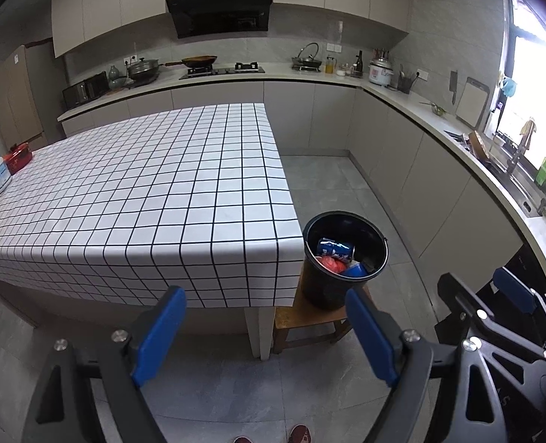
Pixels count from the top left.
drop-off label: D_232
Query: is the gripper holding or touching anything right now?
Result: no, the grippers are empty and not touching anything.
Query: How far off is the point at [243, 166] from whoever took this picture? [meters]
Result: ~0.457 m
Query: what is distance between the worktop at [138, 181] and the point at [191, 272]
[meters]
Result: ~0.244 m
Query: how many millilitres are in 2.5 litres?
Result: 2500 millilitres
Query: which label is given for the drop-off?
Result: D_232
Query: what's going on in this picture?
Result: it's a kitchen with grey cabinets, a table with a white grid-patterned cover, and a black bin with some colourful packets in it, with robot grippers in the foreground.
